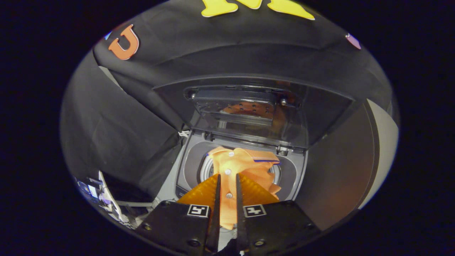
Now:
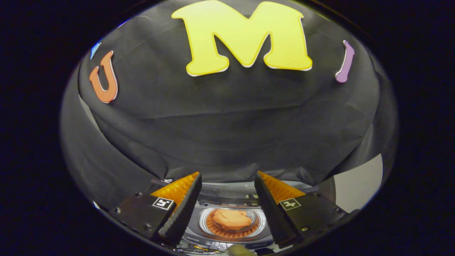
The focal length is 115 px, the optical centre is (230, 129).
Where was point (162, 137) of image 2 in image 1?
[180, 78]
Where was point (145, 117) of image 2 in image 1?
[164, 60]
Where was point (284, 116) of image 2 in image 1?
[301, 55]
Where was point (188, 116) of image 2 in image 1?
[205, 51]
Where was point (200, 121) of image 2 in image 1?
[217, 54]
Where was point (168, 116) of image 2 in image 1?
[186, 54]
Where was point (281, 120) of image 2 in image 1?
[299, 59]
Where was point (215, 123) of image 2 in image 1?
[232, 56]
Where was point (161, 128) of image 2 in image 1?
[179, 68]
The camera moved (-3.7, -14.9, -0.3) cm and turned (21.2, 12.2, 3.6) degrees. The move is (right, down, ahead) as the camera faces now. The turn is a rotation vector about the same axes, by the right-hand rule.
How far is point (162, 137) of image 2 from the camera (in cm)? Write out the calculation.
Same point in image 1: (180, 78)
Lens distortion: too large to triangulate
Depth ≈ 53.7 cm
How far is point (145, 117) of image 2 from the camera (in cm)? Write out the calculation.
Same point in image 1: (164, 60)
Lens distortion: too large to triangulate
Depth ≈ 42.1 cm
